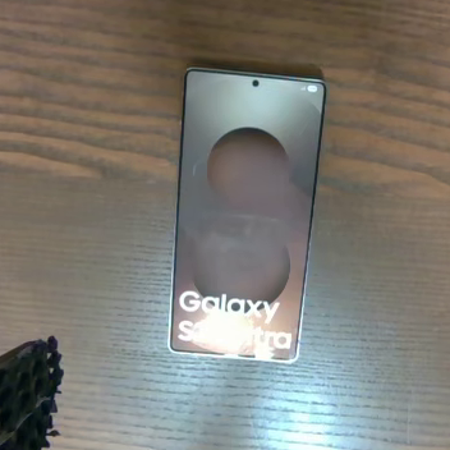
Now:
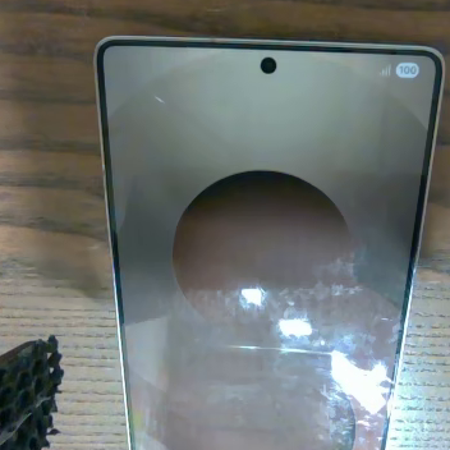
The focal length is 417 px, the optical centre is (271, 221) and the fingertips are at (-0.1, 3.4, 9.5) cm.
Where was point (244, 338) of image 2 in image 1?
[237, 211]
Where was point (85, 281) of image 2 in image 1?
[159, 182]
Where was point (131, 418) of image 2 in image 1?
[177, 261]
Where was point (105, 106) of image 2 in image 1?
[185, 96]
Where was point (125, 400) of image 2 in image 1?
[174, 251]
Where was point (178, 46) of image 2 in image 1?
[219, 73]
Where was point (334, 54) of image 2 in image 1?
[282, 80]
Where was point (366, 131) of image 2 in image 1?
[296, 114]
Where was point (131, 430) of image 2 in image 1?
[173, 269]
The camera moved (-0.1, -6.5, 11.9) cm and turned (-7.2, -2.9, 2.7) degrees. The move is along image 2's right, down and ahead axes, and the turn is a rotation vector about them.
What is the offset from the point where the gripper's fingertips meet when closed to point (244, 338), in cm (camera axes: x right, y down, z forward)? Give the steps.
In image 1: (237, 211)
Lens distortion: small
Without the rotation = (237, 211) rotated by (7.2, 2.9, -2.7) degrees = (256, 159)
Shift in y = 159 - 338 = -179 px
Pixels from centre = 159 - 221 = -62 px
Depth = (focal length * move down - pixels from centre * move ahead) / shift = (417 * (-6.5) - (-62) * 11.9) / (-179) = (-2710.5 - (-737.8)) / (-179) = -1972.7 / (-179) = 11.0 cm
Right of the camera = (x - centre x) * depth / focal length = (244 - 271) * 11.0 / 417 = -0.7 cm
Down from the camera = (y - centre y) * depth / focal length = (338 - 221) * 11.0 / 417 = 3.1 cm
From the fingertips = (right, down, depth) - fingertips = (-0.7, 3.1, 11.0) - (-0.1, 3.4, 9.5) = (-0.6, -0.3, 1.5) cm
Between the fingers? maybe
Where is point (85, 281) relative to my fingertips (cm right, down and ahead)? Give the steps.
In image 1: (159, 182)
Lens distortion: small
Without the rotation = (159, 182) rotated by (7.2, 2.9, -2.7) degrees = (177, 134)
Shift in y = 134 - 281 = -147 px
Pixels from centre = 134 - 221 = -87 px
Depth = (focal length * move down - pixels from centre * move ahead) / shift = (417 * (-6.5) - (-87) * 11.9) / (-147) = (-2710.5 - (-1035.3)) / (-147) = -1675.2 / (-147) = 11.4 cm
Right of the camera = (x - centre x) * depth / focal length = (85 - 271) * 11.4 / 417 = -5.1 cm
Down from the camera = (y - centre y) * depth / focal length = (281 - 221) * 11.4 / 417 = 1.6 cm
From the fingertips = (right, down, depth) - fingertips = (-5.1, 1.6, 11.4) - (-0.1, 3.4, 9.5) = (-5.0, -1.8, 1.9) cm
Between the fingers? no
